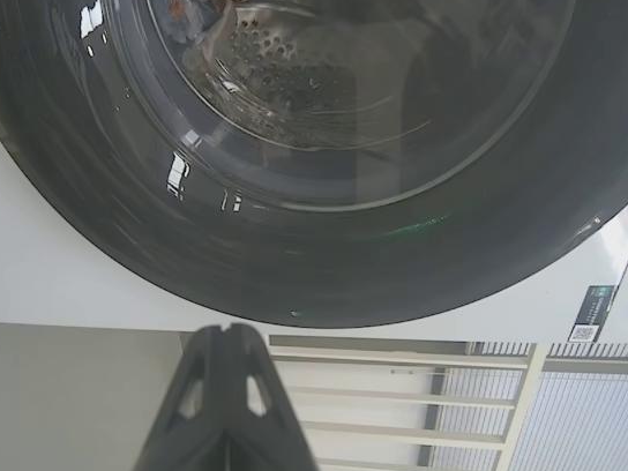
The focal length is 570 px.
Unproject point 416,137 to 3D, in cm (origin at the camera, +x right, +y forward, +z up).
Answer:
(7.4, 42.9, 7.1)

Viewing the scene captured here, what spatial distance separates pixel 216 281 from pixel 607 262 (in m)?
0.297

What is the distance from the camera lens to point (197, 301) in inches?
17.34

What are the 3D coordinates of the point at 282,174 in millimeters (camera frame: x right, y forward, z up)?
(-26, 452, 48)

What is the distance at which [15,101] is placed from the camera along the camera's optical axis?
35.1 cm

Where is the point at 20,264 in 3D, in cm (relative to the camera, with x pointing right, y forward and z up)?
(-26.3, 47.8, -2.7)

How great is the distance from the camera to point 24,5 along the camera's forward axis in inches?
12.93

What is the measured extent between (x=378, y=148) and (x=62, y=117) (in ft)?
0.756

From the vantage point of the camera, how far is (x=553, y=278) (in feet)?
1.539

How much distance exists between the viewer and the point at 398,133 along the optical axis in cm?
43.4

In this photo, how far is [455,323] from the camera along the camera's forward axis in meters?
0.510

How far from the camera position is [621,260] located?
45.3 centimetres

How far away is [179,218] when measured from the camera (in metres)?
0.419

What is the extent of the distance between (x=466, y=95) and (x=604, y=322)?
0.749 ft

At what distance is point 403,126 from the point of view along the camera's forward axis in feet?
1.420

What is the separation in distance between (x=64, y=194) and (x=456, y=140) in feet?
0.930

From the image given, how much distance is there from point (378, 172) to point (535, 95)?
119 mm
